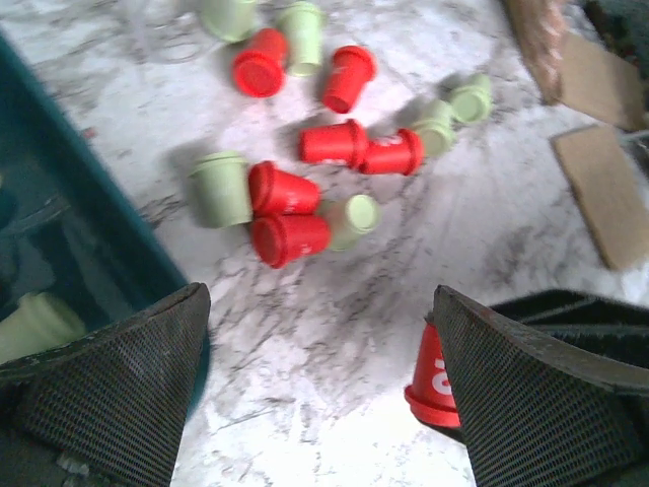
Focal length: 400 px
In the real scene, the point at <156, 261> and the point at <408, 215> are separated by 20.1 cm, point to point.
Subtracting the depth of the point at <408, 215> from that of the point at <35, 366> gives -24.2 cm.
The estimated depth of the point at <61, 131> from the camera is 17.3 cm.
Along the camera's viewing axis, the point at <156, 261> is 17.9 cm out.
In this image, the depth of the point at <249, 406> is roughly 23.4 cm.
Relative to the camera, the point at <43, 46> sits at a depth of 23.9 cm.
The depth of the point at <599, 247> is 39.9 cm.
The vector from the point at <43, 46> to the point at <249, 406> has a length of 25.1 cm.
